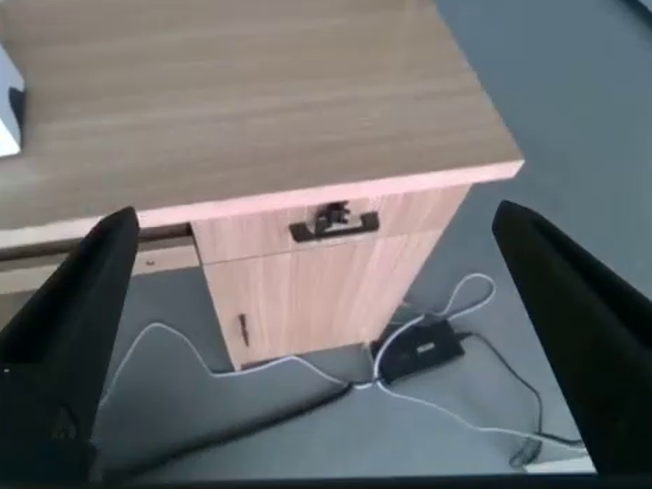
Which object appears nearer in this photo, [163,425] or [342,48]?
[342,48]

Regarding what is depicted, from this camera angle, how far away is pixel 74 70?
494 mm

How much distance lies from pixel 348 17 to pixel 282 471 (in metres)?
0.897

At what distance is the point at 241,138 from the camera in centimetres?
48.5

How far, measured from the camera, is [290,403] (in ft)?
3.402

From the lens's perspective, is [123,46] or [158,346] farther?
[158,346]

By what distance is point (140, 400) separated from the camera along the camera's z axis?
980 millimetres

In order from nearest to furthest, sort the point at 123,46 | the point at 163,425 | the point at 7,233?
the point at 7,233, the point at 123,46, the point at 163,425

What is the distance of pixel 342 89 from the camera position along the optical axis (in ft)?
1.779

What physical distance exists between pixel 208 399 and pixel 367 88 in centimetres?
77.8

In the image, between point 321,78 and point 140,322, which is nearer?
point 321,78

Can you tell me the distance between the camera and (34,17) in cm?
52.3

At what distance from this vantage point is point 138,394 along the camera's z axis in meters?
0.984

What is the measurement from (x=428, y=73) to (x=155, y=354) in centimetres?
83.4

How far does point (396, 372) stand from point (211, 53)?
836 mm

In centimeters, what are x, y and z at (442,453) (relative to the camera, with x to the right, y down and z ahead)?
(25.8, 46.9, 104.8)

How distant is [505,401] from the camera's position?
112.0 centimetres

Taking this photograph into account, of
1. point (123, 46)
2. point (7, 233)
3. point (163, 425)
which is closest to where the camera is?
point (7, 233)

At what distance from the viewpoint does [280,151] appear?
48.5 centimetres

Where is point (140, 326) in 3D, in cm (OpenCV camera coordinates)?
(-44.2, 19.5, 103.7)

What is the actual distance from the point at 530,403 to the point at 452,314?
266mm

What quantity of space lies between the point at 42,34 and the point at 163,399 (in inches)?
30.39

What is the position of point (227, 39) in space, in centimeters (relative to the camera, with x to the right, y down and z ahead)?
(-12.4, -25.8, 55.8)
